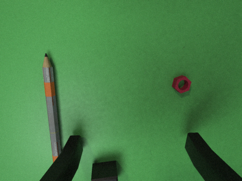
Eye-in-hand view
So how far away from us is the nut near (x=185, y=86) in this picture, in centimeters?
13.6 centimeters.
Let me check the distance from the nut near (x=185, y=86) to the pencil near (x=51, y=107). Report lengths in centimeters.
11.2 centimeters.
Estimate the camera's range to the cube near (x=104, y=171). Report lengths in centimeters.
13.6 centimeters.
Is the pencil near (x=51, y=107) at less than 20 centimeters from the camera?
Yes.
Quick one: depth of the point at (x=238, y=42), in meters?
0.134 meters.
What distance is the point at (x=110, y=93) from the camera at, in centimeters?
13.3 centimeters.
